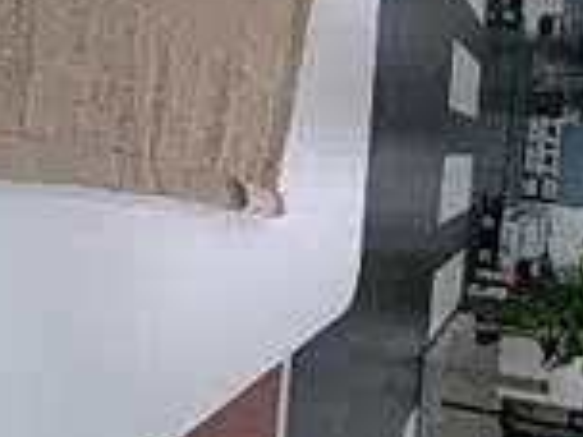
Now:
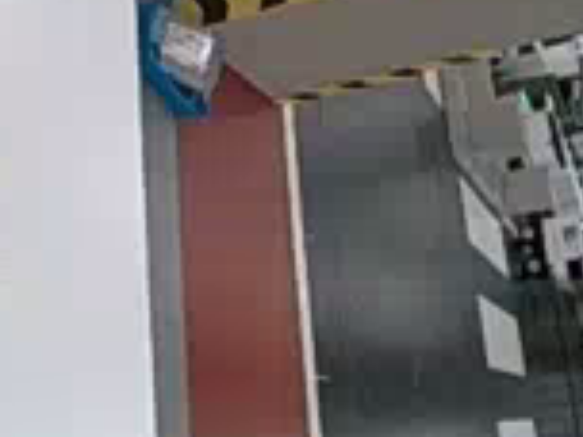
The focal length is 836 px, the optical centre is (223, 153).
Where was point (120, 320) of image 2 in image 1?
[354, 157]
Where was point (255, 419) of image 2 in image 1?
hidden
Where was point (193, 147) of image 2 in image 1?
out of view
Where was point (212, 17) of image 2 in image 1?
out of view
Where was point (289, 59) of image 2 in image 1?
out of view
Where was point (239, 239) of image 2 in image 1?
out of view
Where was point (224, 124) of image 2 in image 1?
out of view
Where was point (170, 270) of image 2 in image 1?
hidden
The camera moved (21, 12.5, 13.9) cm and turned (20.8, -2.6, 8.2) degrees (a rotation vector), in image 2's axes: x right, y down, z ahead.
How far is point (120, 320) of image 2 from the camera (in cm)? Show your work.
In image 1: (354, 157)
Lens distortion: small
Corrected for the turn = (354, 157) rotated by (-20.8, 2.6, -8.2) degrees = (426, 452)
Shift in x = 426 - 120 = 306 px
Pixels from centre = 426 - 223 = 203 px
Depth = (focal length * move right - pixels from centre * move ahead) / shift = (836 * 21 - 203 * 13.9) / 306 = (17556 - 2821.7) / 306 = 14734.3 / 306 = 48.2 cm
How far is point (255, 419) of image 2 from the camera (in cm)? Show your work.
In image 1: hidden, so can't triangulate
Estimated depth ~ 244.5 cm
